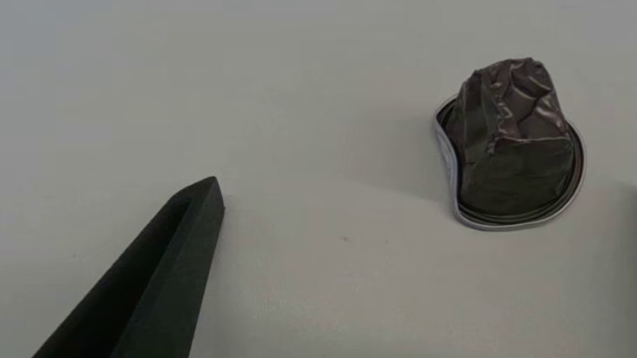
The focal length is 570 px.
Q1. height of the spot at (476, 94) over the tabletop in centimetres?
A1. Its height is 2.6 cm.

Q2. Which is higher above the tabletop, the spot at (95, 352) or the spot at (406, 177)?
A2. It's the spot at (95, 352).

